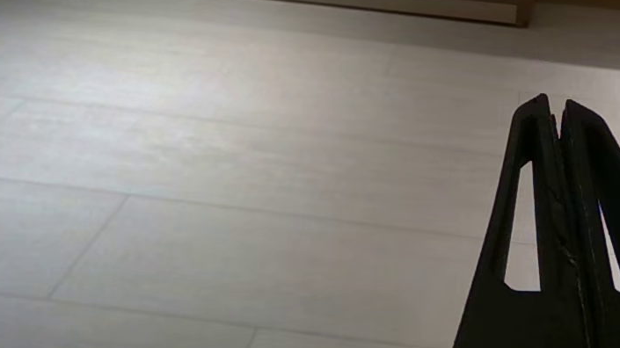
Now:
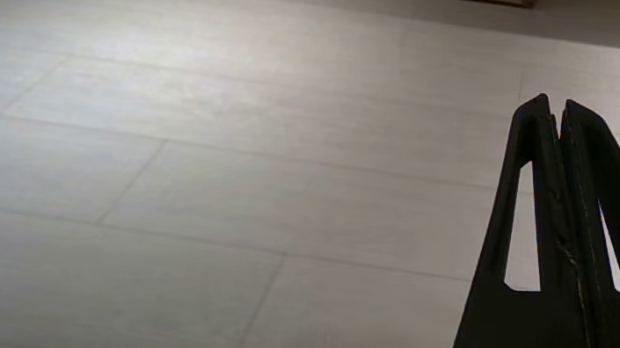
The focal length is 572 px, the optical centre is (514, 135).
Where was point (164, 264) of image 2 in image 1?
[122, 346]
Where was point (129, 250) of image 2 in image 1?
[82, 329]
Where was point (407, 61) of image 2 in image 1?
[394, 92]
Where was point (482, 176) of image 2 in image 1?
[476, 224]
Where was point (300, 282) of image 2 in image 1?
out of view
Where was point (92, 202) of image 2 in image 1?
[43, 272]
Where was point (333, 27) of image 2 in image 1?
[314, 57]
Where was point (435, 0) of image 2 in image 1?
[424, 22]
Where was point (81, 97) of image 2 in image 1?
[36, 147]
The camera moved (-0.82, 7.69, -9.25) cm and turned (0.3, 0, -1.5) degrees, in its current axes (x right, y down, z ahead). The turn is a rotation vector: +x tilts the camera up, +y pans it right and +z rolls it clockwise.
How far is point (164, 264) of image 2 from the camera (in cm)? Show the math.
In image 1: (122, 346)
Lens distortion: too large to triangulate
Depth: about 83.0 cm
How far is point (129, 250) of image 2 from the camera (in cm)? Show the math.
In image 1: (82, 329)
Lens distortion: too large to triangulate
Depth: about 84.2 cm
